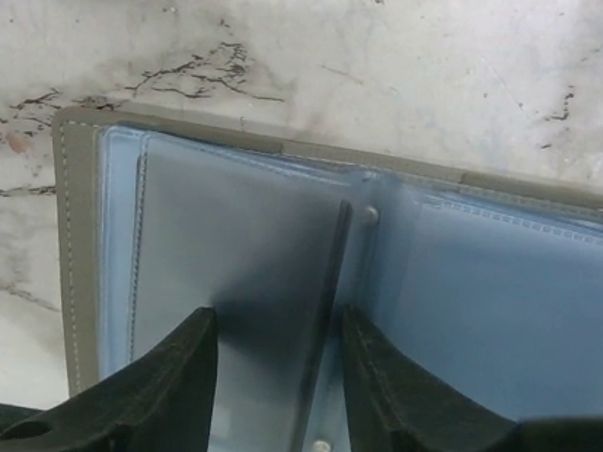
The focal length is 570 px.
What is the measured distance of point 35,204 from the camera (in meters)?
0.161

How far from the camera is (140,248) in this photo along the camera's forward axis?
5.91 inches

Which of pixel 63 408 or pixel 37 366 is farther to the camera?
pixel 37 366

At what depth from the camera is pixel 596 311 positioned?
0.127 m

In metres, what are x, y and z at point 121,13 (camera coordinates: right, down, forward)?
(-0.043, -0.051, 0.139)

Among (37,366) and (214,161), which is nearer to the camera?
(214,161)

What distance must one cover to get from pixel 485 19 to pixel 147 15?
78 mm

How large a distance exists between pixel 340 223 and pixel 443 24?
49mm

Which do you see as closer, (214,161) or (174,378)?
(174,378)

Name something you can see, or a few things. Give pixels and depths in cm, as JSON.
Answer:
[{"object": "holder", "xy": [533, 304], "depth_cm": 12.9}]

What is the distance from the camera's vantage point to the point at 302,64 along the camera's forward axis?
0.442ft

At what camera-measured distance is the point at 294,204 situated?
13.4 cm

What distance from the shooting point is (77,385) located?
18.0 cm

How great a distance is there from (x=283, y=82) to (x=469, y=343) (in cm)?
7.6

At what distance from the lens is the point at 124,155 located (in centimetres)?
14.4

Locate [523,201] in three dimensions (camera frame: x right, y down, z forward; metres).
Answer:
(0.051, -0.005, 0.131)

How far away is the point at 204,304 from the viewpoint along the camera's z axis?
0.150 metres

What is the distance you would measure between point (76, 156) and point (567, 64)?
0.122 metres
